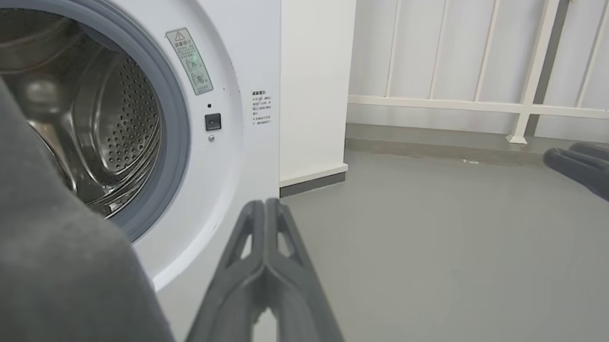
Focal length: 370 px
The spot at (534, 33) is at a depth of 6.2 ft.
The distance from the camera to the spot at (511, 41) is 6.3 ft.
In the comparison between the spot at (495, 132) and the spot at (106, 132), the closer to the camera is the spot at (106, 132).
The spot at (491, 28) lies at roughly 6.3 ft from the camera.
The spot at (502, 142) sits 6.5 ft from the camera.
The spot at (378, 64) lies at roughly 6.6 ft from the camera.
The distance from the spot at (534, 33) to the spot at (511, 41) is 0.3 ft.
